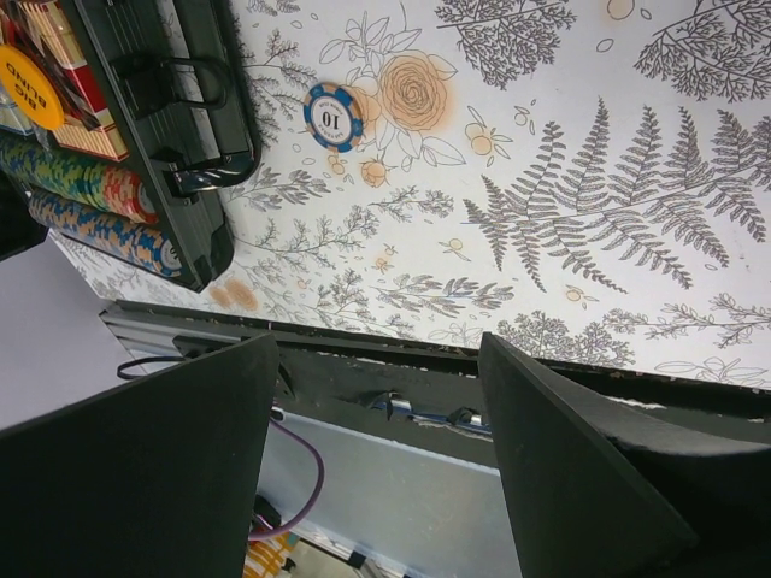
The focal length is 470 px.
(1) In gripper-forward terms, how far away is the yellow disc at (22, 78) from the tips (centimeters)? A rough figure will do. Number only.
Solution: 19
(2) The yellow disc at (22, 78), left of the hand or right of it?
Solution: left
